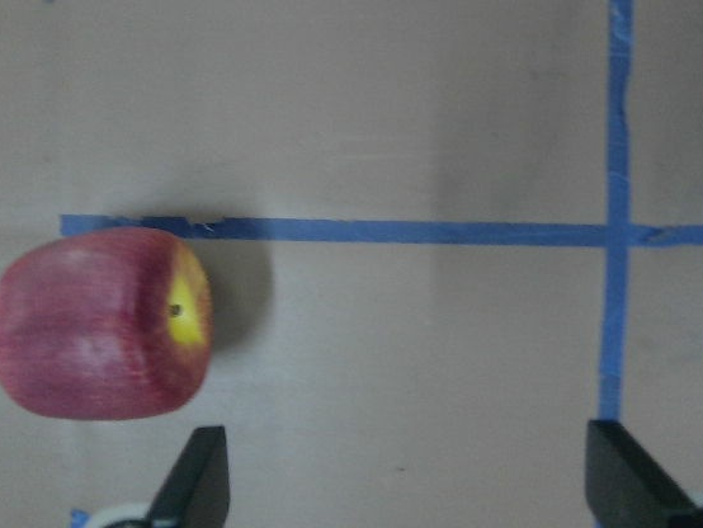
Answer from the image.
In the gripper's forward direction, the gap from the tips to the red apple measures 5 cm.
The side of the gripper that the red apple is on is the left.
